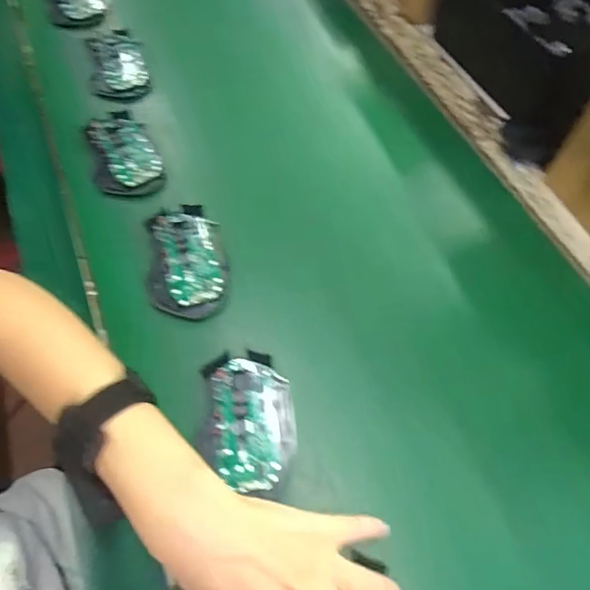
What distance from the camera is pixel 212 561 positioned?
25.7cm

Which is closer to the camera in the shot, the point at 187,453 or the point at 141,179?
the point at 187,453

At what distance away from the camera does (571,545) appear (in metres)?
0.438

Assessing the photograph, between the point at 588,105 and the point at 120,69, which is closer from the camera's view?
the point at 588,105

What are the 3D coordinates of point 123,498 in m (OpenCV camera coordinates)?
(-0.097, 0.115, 0.274)

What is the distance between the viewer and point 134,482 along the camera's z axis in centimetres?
27.0

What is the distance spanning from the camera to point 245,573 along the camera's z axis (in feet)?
0.845

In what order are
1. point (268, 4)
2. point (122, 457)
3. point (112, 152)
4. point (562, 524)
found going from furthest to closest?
point (268, 4)
point (112, 152)
point (562, 524)
point (122, 457)

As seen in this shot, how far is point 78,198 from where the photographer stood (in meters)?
0.513

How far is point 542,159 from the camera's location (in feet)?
1.605

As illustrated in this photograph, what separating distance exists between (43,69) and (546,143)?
25.67 inches

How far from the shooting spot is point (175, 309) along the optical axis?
1.410 ft

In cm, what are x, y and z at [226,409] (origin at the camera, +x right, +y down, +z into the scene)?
(-5.3, 8.8, 37.2)

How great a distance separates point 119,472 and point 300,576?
0.381ft

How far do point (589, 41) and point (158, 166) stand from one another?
1.918ft

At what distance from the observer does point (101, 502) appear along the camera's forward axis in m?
0.313

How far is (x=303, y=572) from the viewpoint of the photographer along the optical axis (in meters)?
0.266

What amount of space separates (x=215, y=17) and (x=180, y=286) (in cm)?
118.5

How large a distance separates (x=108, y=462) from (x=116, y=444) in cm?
1.1

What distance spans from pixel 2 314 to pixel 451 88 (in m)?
0.510

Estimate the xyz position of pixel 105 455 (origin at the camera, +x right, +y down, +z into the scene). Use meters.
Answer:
(-0.109, 0.092, 0.279)

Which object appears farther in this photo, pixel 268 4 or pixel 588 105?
pixel 268 4

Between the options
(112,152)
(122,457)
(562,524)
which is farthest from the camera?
(112,152)
